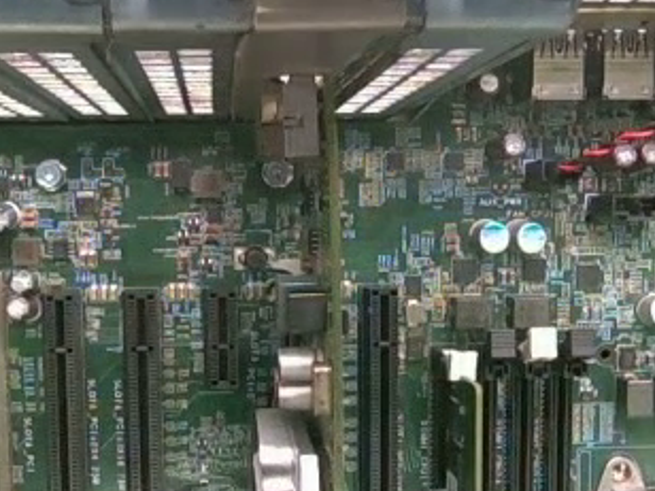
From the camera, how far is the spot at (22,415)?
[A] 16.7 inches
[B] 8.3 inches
B
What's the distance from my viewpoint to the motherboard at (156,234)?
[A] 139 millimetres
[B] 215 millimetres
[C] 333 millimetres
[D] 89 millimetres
B
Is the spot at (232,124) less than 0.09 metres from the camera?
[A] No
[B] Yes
A
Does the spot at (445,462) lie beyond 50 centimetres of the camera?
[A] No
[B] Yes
A
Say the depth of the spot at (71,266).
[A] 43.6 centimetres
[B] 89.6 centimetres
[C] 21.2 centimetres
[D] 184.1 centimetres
C
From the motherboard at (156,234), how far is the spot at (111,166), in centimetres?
2.1 centimetres.
